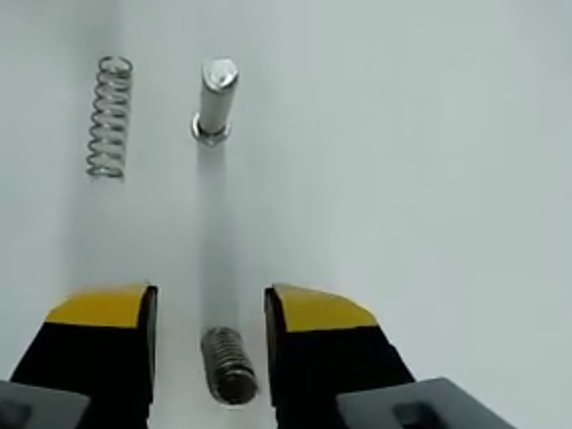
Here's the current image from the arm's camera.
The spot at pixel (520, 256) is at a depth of 22.5 cm.
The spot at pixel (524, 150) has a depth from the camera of 23.9 cm.
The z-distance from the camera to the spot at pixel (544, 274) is 22.9 cm.
